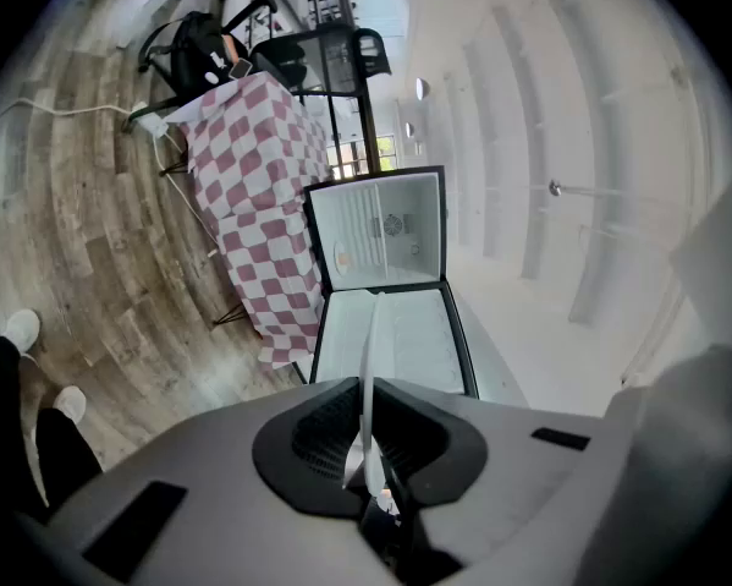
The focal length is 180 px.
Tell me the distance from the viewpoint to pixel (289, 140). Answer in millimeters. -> about 469 mm
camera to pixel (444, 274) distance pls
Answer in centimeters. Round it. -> about 63 cm
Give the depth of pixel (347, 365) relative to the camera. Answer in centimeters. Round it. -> about 48 cm
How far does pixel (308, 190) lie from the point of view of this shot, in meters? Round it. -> about 0.54 m
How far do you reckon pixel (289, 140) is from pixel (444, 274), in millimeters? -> about 702 mm
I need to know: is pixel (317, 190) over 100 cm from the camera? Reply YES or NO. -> NO
